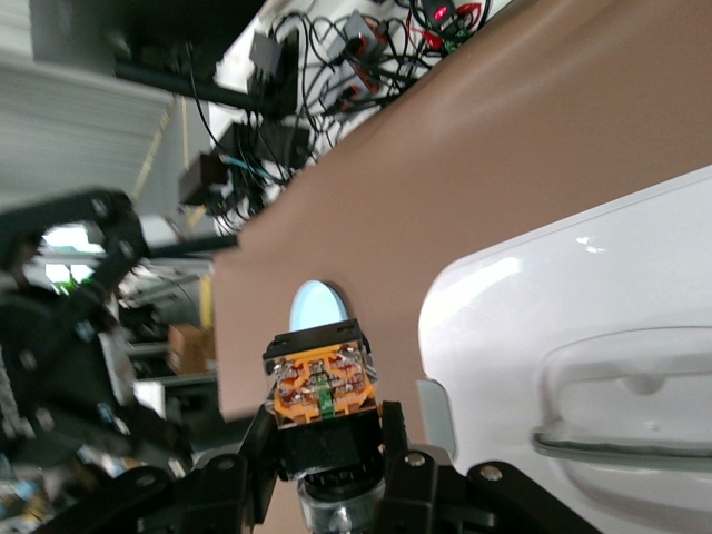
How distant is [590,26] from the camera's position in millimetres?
394

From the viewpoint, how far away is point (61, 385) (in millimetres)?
183

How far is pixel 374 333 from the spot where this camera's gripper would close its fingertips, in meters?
0.496

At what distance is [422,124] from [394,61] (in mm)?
134

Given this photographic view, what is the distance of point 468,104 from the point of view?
20.17 inches

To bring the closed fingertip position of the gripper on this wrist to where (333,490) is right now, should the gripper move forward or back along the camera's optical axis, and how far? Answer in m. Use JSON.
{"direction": "back", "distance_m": 0.019}

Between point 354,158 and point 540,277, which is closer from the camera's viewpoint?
point 540,277

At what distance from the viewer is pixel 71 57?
2.791 feet

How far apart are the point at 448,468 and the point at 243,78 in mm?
1184

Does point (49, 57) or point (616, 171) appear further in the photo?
point (49, 57)

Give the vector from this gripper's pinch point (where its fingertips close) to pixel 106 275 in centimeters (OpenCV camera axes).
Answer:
(-10.5, -5.7, 3.3)

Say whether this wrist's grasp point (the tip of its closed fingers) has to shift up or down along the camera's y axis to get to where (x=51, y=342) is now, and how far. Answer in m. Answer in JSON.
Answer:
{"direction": "up", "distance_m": 0.027}

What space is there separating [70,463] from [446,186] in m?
0.465

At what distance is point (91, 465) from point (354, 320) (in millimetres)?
128

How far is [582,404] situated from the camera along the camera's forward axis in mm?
250

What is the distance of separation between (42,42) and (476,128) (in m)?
0.843

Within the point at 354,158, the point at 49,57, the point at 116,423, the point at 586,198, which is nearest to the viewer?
the point at 116,423

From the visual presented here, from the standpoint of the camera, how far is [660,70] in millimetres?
350

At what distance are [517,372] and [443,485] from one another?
191 millimetres

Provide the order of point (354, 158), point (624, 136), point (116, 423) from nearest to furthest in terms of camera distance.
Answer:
point (116, 423)
point (624, 136)
point (354, 158)

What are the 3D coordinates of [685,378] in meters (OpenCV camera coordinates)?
(0.161, 0.054, 0.210)

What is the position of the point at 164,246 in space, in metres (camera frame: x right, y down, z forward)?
(-0.102, -0.012, 0.225)

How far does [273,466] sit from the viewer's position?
0.464 feet

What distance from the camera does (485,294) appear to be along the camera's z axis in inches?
11.99

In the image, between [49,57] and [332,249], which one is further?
[49,57]

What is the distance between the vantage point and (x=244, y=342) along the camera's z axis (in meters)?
1.101

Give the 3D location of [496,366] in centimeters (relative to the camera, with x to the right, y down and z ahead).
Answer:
(9.5, 6.8, 29.7)
